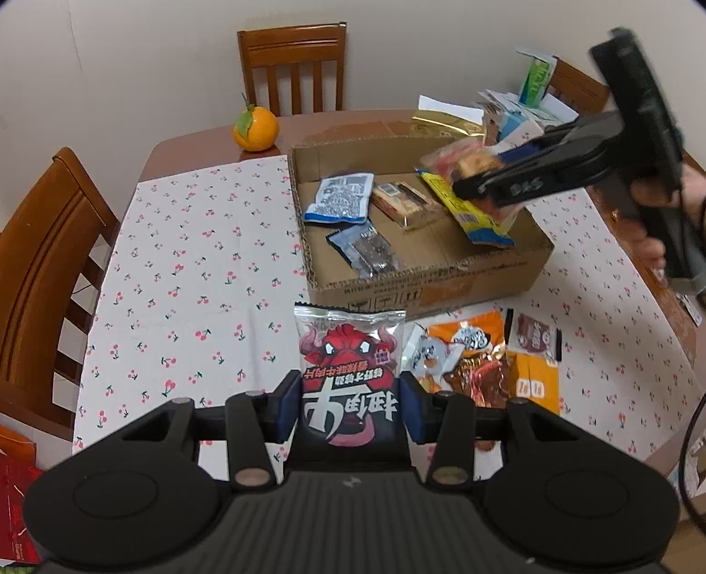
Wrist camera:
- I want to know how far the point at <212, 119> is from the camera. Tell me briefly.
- Its depth is about 1145 millimetres.
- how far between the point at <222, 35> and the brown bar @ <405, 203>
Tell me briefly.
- Close to 1082 millimetres.
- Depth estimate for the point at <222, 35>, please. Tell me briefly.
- It's about 886 millimetres away.
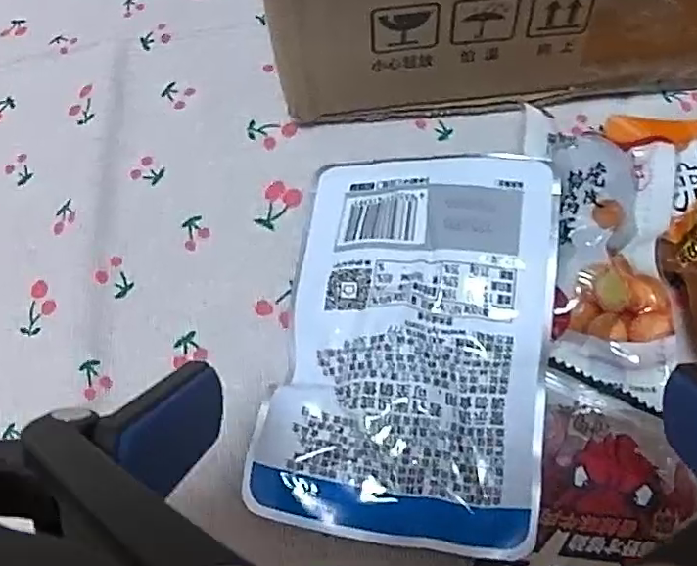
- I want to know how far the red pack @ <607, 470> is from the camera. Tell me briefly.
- Its depth is about 170 millimetres.
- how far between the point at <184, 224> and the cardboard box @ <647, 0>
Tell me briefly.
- Close to 162 millimetres.
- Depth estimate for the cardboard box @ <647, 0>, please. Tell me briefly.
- It's about 198 millimetres away.
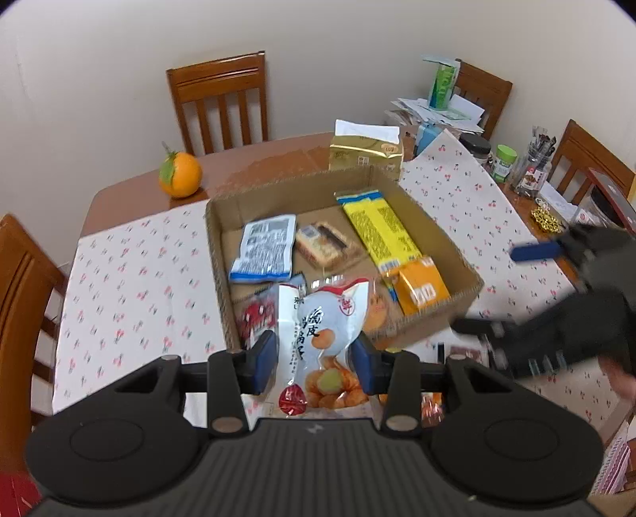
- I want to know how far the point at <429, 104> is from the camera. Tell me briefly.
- Its depth is about 1121 millimetres.
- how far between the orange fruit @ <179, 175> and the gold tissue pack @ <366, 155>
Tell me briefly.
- Close to 321 millimetres.
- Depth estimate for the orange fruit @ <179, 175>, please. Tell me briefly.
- It's about 441 millimetres away.
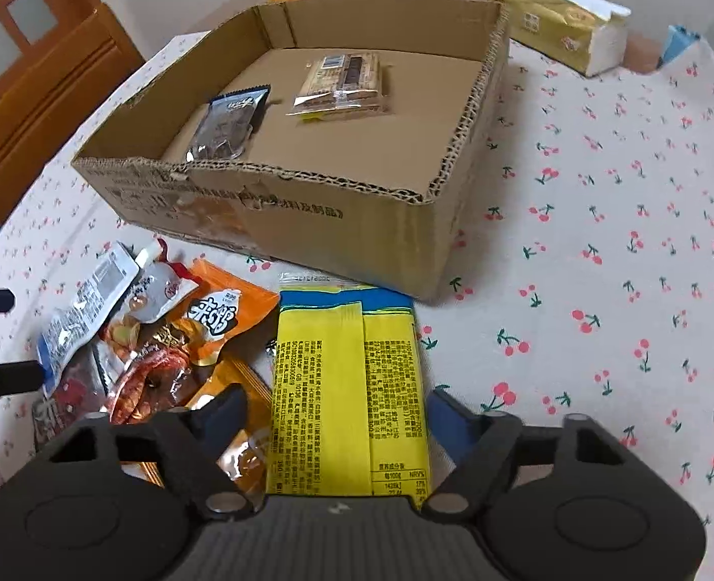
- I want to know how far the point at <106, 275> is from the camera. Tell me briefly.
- Its depth is about 216 millimetres.
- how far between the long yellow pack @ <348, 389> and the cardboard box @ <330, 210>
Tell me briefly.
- Close to 72 millimetres.
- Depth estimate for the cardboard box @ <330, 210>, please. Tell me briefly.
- It's about 146 millimetres away.
